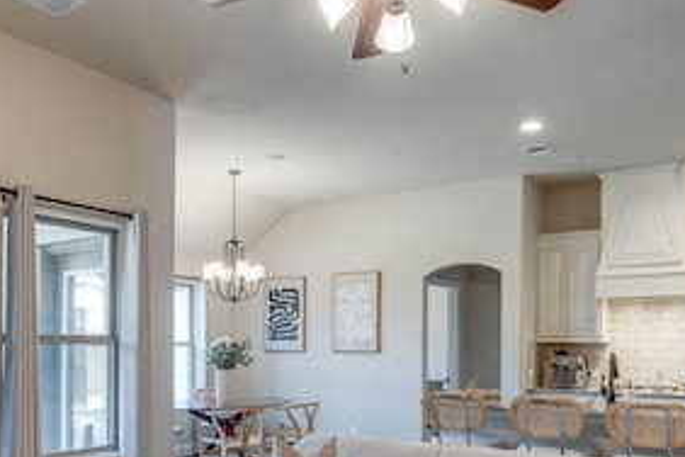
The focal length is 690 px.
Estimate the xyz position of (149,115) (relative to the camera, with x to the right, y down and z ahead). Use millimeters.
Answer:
(-1335, -746, 4802)

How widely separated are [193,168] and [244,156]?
702 mm

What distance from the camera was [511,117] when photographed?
5496mm

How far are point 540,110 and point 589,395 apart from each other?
2.73 meters

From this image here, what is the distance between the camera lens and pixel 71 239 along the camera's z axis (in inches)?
171

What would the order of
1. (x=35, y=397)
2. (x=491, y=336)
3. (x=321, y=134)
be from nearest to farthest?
1. (x=35, y=397)
2. (x=321, y=134)
3. (x=491, y=336)

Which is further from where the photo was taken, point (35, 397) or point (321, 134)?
point (321, 134)

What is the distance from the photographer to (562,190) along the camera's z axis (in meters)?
7.76

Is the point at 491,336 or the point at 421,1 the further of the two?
the point at 491,336

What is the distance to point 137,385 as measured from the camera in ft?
14.1

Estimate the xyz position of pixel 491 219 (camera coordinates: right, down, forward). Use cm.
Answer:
(149, -4, 728)

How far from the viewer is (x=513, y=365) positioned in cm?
689

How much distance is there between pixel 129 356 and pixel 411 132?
2.88m

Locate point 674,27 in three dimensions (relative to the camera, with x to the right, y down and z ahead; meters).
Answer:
(1.73, -1.01, 4.04)

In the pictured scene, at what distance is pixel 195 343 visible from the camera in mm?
8417

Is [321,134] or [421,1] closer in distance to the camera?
[421,1]

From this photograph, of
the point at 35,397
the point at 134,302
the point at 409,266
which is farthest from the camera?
the point at 409,266

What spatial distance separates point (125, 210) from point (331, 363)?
13.2ft

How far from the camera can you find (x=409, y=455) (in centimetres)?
385

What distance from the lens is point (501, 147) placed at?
247 inches

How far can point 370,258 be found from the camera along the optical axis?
7.93 m

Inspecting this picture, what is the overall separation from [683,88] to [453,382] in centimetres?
512

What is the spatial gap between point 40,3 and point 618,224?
5.47m
